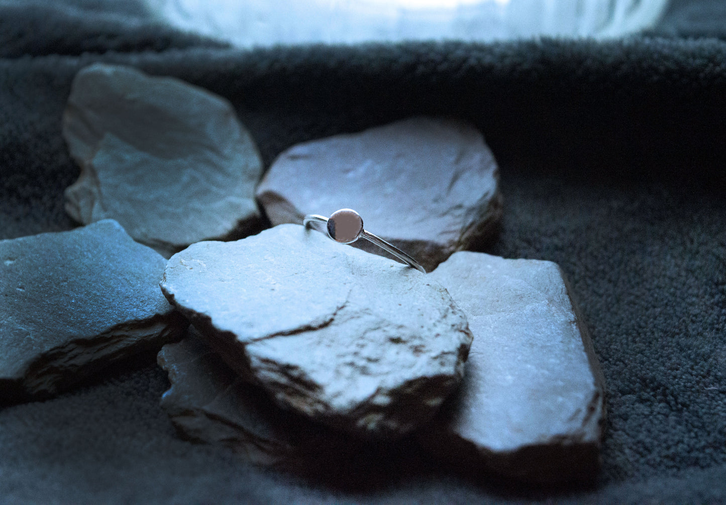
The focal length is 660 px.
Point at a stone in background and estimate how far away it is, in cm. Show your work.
Position in the image: (394, 185)
Opposite edges: (264, 178), (499, 191)
Size in pixels = √((499 - 264)² + (191 - 178)²) = 235 px
Physical size ≈ 4.5 cm
Distance = focal length × physical size / size in pixels = 660 × 4.5 / 235 = 12.6 cm
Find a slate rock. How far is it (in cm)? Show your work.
Position in the image: (324, 326)
Opposite edges: (168, 263), (459, 381)
Size in pixels = √((459 - 168)² + (381 - 263)²) = 314 px
Physical size ≈ 4.2 cm
Distance = focal length × physical size / size in pixels = 660 × 4.2 / 314 = 8.8 cm
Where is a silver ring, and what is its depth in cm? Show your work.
Position in the image: (355, 230)
Opposite edges: (307, 215), (425, 270)
Size in pixels = √((425 - 307)² + (270 - 215)²) = 130 px
Physical size ≈ 2.0 cm
Distance = focal length × physical size / size in pixels = 660 × 2.0 / 130 = 10.2 cm
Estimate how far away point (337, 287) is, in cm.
9.4
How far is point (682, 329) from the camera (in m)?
0.107
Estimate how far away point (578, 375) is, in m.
0.090
